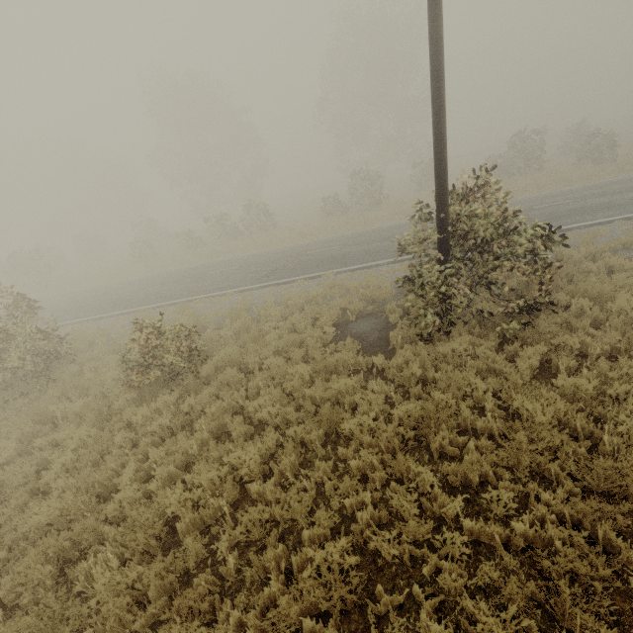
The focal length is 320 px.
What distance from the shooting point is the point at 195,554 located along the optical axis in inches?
179

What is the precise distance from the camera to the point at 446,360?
7043 mm

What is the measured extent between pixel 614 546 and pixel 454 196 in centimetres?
693

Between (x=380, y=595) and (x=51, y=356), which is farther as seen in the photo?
(x=51, y=356)

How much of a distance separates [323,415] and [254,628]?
10.0ft

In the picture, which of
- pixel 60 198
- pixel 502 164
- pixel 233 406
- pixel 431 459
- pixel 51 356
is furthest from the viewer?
pixel 60 198

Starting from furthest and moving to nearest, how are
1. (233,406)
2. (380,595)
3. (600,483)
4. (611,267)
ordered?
(611,267)
(233,406)
(600,483)
(380,595)

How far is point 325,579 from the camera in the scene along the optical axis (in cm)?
388

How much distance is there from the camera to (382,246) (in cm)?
1555

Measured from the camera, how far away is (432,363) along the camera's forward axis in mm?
6691

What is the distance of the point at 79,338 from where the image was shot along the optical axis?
42.2 ft

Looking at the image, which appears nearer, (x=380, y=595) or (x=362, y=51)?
(x=380, y=595)

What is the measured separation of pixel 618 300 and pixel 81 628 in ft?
36.4

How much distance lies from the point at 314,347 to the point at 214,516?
4615 mm

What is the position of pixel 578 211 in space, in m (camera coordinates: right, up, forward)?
(11.54, 4.65, 13.96)

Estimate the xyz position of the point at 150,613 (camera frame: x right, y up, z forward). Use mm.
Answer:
(-2102, -3771, 4016)

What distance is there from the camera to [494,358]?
22.2 ft

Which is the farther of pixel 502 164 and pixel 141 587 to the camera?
pixel 502 164
